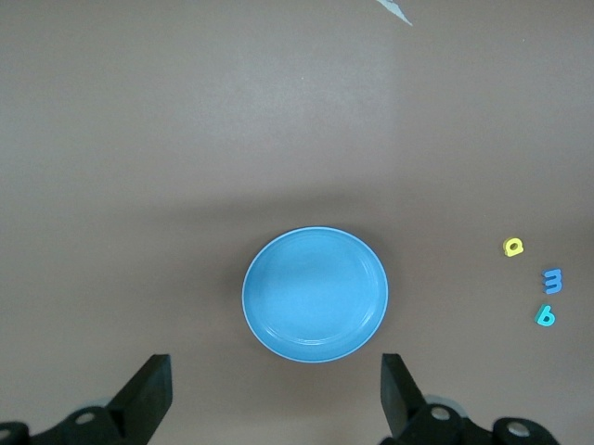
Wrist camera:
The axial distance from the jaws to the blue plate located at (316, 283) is three hundred thirty-eight millimetres.
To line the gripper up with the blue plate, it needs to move thirty-four millimetres to the right.
